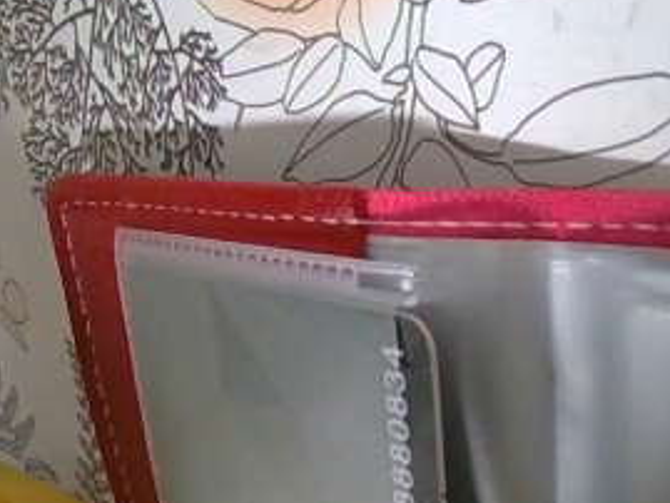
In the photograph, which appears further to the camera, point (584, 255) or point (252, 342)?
point (252, 342)

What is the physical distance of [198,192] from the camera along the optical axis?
11.3 cm

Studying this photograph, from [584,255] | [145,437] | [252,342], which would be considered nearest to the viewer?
[584,255]

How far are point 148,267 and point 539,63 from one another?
0.053 metres

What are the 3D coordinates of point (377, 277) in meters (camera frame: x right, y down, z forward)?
(0.004, 0.003, 0.090)

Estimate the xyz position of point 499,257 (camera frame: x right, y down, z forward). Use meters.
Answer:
(0.014, 0.001, 0.084)

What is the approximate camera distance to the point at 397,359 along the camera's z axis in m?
0.086

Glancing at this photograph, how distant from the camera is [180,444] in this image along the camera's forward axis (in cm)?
11.9

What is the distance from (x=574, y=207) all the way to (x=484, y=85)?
16mm

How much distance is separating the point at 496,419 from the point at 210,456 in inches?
1.61

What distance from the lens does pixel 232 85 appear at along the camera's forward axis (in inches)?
4.52

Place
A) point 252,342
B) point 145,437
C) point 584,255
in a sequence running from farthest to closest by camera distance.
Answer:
point 145,437
point 252,342
point 584,255

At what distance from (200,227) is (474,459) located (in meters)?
0.042

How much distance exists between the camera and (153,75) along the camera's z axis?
12.6cm

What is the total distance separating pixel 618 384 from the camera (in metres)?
0.078

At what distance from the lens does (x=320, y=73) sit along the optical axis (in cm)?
10.4

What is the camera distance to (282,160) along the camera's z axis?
111mm

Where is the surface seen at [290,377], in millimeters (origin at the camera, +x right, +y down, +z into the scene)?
(-4, 13, 98)

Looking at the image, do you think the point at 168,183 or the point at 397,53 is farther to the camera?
the point at 168,183

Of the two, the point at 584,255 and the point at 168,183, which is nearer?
the point at 584,255

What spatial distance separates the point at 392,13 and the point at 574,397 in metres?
0.041

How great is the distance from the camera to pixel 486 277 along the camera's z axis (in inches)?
3.33

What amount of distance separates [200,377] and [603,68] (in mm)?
57
